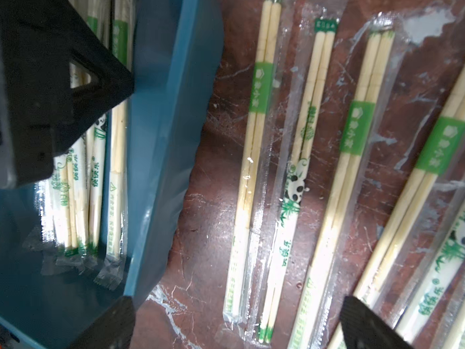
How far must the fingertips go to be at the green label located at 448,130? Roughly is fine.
Around 13 cm, I'd say.
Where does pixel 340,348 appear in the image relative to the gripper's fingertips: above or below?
In the image, pixel 340,348 is below the gripper's fingertips.
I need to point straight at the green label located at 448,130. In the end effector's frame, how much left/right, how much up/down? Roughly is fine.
It's 11 cm right and 6 cm up.
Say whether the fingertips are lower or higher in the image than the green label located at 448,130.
The fingertips are lower in the image.
